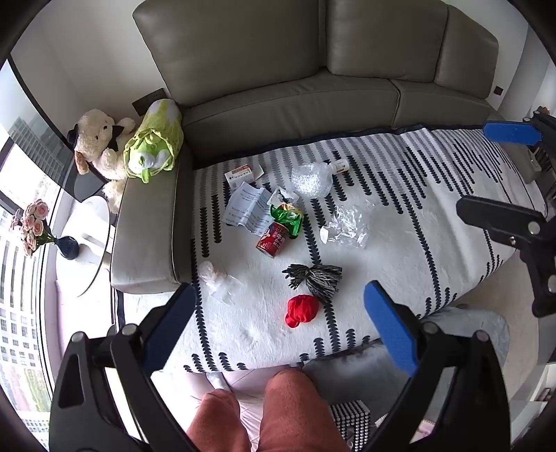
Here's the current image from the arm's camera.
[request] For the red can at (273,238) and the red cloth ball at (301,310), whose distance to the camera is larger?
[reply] The red can, it's more distant.
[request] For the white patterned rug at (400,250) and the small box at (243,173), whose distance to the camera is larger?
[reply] The small box, it's more distant.
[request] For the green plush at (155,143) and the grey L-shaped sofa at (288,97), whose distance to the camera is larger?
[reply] The grey L-shaped sofa, it's more distant.
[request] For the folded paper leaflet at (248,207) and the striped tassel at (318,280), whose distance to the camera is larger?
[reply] The folded paper leaflet, it's more distant.
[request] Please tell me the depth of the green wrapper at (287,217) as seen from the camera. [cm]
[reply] I'd say 61.4 cm.
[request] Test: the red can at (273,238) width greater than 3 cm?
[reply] yes
